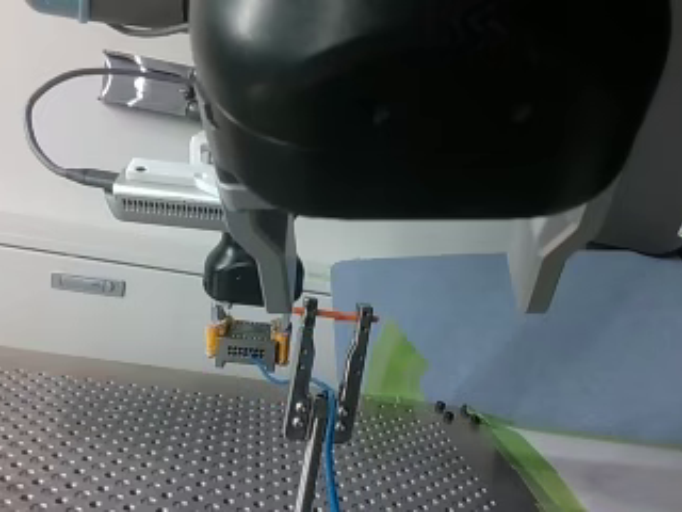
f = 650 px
- Would you say the forked clip post located at (303, 376) or pixel (474, 304) is farther from the camera?
1. the forked clip post located at (303, 376)
2. pixel (474, 304)
- 2.
- How far does pixel (346, 295) lie from the point of view of this shot?
1. 1.07 meters
2. 0.53 meters
3. 0.27 meters
- 1.
- distance from pixel (37, 280) to the forked clip post located at (303, 376)?
1. 0.93 meters
2. 0.56 meters
- 1.
